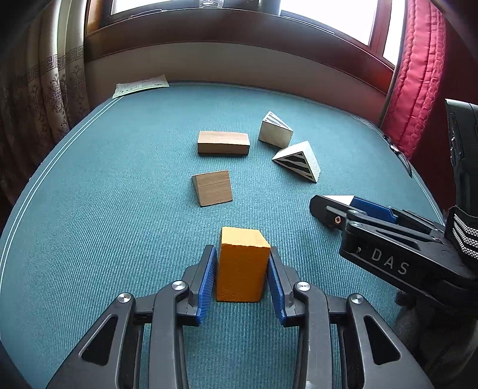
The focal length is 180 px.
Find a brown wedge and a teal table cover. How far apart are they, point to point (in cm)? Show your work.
Brown wedge: at (213, 188), depth ≈ 15.6 cm
Teal table cover: at (119, 209), depth ≈ 13.9 cm
Difference across the image ≈ 8.6 cm
Depth difference = 15.6 - 13.9 = 1.7 cm
Distance = √(difference across the image² + depth difference²) = √(8.6² + 1.7²) = 8.8 cm
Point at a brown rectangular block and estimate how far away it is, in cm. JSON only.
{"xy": [223, 143], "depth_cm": 19.7}
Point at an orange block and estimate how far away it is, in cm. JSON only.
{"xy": [243, 263], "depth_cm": 10.6}
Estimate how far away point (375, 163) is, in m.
0.268
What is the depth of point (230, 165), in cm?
19.5
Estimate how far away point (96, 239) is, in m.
0.116
